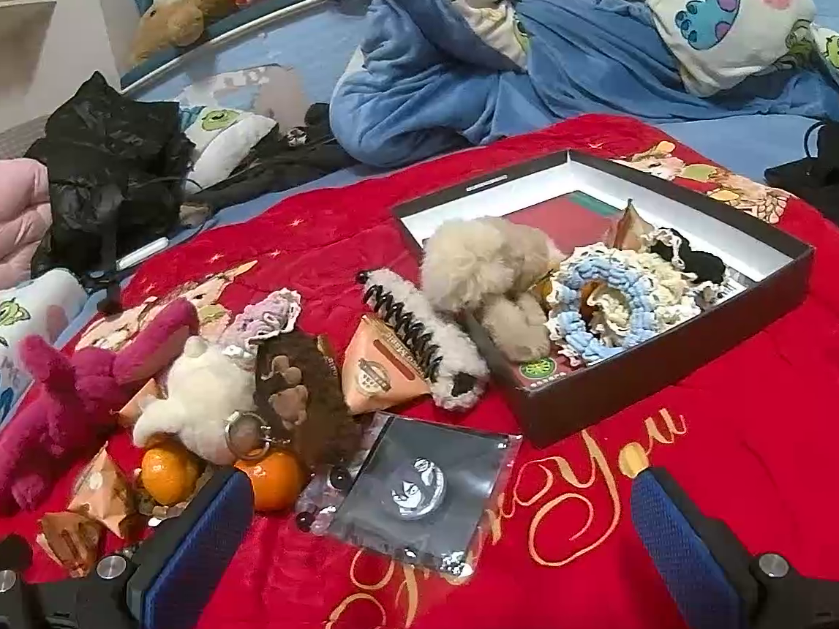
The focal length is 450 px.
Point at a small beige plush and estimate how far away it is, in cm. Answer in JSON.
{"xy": [481, 266], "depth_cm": 23.8}
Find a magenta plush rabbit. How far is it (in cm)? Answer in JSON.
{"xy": [67, 421], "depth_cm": 24.4}
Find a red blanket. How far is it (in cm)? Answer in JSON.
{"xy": [807, 421], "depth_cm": 15.8}
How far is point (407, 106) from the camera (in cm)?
74.2
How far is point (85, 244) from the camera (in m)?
0.735
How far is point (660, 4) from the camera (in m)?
0.614
